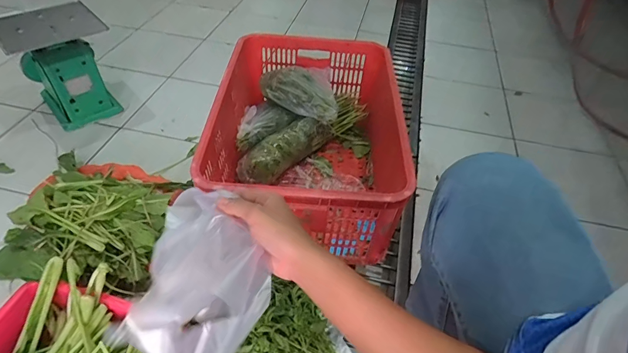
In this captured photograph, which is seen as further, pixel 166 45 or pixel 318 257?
pixel 166 45

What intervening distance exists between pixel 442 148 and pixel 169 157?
3.127 ft

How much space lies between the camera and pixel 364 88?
120.2cm

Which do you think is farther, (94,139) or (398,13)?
(398,13)

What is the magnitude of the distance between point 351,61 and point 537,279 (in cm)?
90.7

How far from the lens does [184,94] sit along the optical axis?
131.4cm

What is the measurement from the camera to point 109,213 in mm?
781

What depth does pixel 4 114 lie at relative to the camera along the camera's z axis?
1194 mm

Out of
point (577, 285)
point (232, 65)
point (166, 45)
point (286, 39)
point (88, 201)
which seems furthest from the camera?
point (166, 45)

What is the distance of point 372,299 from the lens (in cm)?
35.9

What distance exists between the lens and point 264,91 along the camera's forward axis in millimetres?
1104

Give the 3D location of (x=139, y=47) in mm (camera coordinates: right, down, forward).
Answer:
(-803, -597, 1733)

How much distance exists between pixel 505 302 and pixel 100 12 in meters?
2.462

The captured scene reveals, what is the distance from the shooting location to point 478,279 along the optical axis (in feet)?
1.232

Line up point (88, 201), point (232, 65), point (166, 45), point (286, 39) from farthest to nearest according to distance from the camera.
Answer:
1. point (166, 45)
2. point (286, 39)
3. point (232, 65)
4. point (88, 201)

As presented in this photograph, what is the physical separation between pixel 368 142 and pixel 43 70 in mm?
943

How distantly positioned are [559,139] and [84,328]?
4.387ft

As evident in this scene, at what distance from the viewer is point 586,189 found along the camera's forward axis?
1206 mm

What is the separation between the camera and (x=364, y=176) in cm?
105.2

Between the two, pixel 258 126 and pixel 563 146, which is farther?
pixel 563 146

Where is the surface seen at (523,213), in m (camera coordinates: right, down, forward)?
(0.198, 0.035, 0.355)

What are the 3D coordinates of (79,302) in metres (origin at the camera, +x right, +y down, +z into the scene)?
(-0.381, 0.205, 0.610)

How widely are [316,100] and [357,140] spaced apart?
18.5cm
